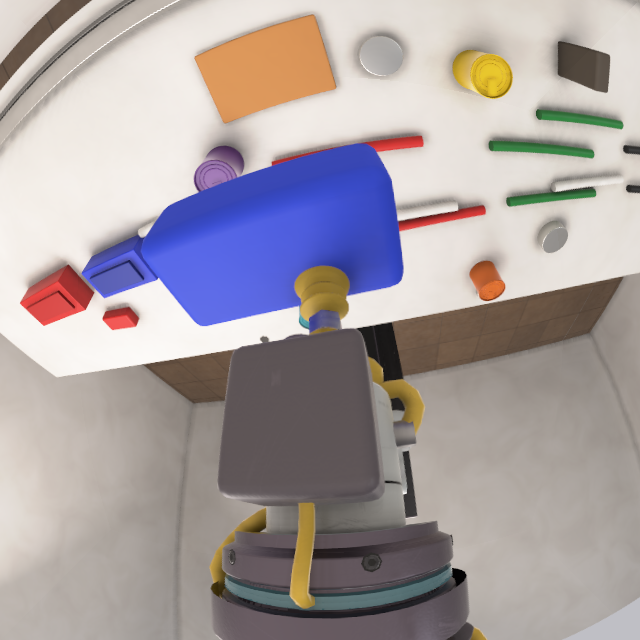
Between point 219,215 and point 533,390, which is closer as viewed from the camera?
point 219,215

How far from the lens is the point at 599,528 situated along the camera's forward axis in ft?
4.462

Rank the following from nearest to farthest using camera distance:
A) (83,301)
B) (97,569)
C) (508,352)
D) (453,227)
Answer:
1. (453,227)
2. (83,301)
3. (97,569)
4. (508,352)

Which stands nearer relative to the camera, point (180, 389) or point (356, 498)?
point (356, 498)

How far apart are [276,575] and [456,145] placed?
512 mm

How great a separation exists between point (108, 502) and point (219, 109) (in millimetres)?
2568

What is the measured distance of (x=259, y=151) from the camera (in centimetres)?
39.7

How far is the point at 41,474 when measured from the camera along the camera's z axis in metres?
1.201

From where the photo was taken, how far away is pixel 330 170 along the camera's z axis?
0.336 feet

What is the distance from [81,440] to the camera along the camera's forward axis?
162.0 centimetres

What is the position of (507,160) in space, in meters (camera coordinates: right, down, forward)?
(0.308, -0.262, 0.397)

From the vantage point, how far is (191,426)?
2976 millimetres

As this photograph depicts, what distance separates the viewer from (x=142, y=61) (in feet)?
0.858

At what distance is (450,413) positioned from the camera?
7.984 ft

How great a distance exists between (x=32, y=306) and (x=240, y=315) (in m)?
0.767

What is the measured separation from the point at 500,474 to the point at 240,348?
8.912ft

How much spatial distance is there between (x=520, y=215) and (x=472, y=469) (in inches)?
90.51

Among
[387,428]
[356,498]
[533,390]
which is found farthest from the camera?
[533,390]

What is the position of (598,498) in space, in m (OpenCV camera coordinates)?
(2.325, 1.490, 1.517)

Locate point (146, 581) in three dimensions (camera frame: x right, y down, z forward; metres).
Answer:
(-1.445, 2.177, 1.628)

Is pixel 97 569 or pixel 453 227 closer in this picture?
pixel 453 227

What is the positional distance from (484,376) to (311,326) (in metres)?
2.901

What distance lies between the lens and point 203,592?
6.100 feet
